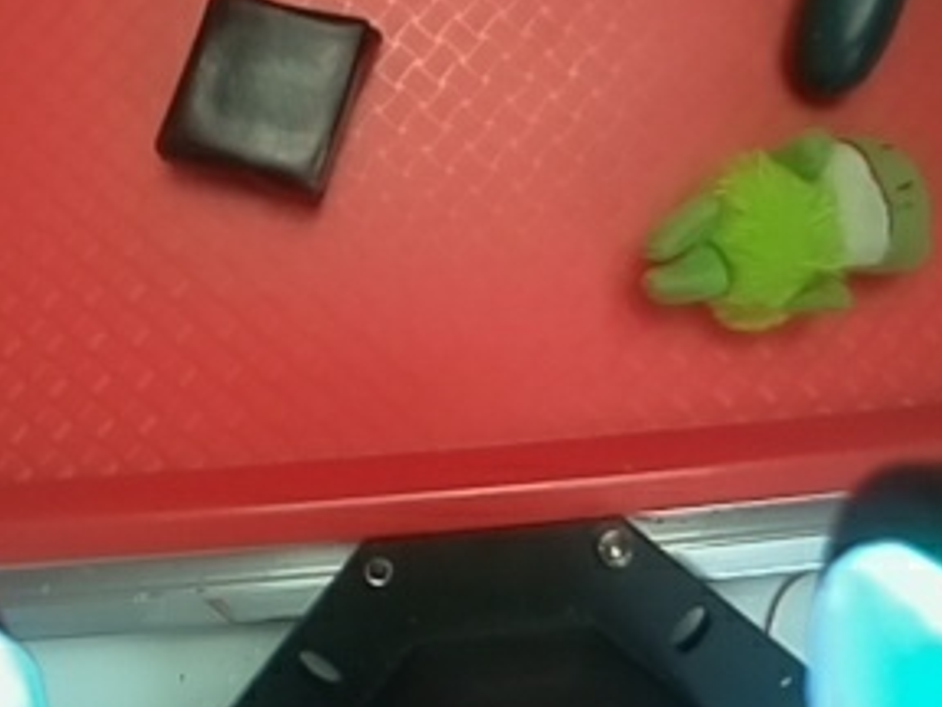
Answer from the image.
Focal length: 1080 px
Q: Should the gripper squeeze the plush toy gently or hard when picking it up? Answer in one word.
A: Gently
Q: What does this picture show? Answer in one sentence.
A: A green plush toy, a flat black square object and part of a dark rounded object rest on a red textured surface, with part of a black gripper at the bottom edge.
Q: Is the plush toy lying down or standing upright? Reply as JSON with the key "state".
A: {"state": "lying down"}
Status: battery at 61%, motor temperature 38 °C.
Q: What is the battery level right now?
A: It is at 61%.
Q: What does the green animal at (789,234) measure lengthwise? Tell me briefly.
A: It's about 0.073 m long.
